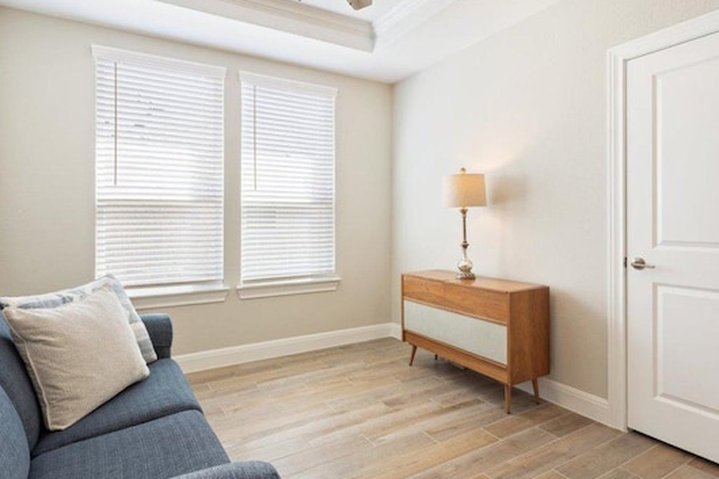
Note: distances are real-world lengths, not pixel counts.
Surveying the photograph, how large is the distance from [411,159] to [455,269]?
1.20m

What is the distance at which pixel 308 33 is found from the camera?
3.25m

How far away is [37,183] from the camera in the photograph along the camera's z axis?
2.99 meters

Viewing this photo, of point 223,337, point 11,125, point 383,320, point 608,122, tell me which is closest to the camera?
point 608,122

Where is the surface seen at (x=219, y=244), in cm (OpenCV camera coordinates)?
(-117, 4, 362)

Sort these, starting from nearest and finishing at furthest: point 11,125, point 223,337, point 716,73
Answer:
point 716,73 → point 11,125 → point 223,337

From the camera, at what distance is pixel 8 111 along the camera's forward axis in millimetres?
2894

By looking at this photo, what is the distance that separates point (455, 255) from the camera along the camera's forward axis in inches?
143

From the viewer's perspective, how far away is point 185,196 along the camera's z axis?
346 centimetres

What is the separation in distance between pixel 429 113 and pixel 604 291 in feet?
7.25

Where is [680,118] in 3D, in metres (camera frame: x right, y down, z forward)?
(1.66, -0.62, 2.11)

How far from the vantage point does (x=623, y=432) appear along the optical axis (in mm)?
2386

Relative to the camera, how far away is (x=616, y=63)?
2.36 metres

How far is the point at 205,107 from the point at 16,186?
1.39m

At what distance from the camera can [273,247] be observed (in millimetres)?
3862

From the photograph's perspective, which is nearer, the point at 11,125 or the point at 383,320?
the point at 11,125

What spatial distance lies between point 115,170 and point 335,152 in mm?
1850

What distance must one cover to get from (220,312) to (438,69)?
2.85m

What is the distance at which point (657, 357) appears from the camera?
2261 mm

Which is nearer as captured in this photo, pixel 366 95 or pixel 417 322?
pixel 417 322

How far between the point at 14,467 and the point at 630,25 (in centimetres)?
321

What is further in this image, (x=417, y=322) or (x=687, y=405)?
(x=417, y=322)

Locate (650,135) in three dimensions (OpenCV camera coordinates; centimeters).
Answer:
(158, -57, 223)
